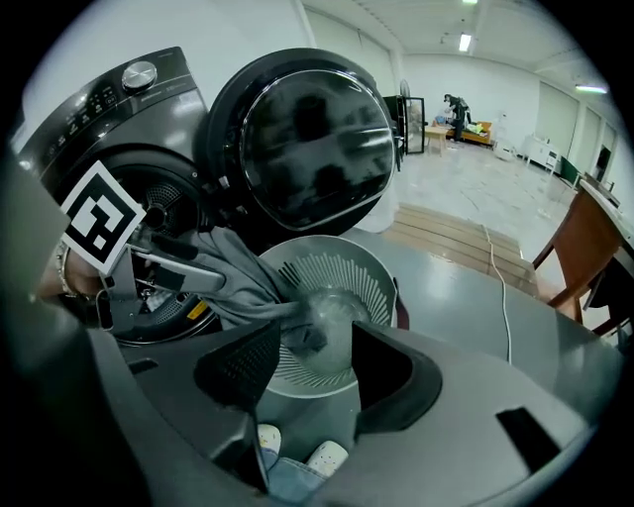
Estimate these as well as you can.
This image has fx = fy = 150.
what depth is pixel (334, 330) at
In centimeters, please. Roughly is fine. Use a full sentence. The distance between the lens and pixel (334, 330) is 49 cm.
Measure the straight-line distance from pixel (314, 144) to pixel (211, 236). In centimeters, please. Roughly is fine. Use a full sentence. Pixel (211, 236) lies at a distance from pixel (314, 144) of about 29 cm.
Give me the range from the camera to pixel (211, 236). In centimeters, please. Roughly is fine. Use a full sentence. From the viewpoint of this photo, pixel (211, 236) is 29 cm away.
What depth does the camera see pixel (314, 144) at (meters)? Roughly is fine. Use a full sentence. From where the picture was taken, pixel (314, 144) is about 0.24 m away.
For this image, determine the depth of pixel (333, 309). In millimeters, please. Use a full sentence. The z-distance from the camera to pixel (333, 309) is 531 mm.
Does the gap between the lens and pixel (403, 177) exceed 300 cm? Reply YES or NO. NO
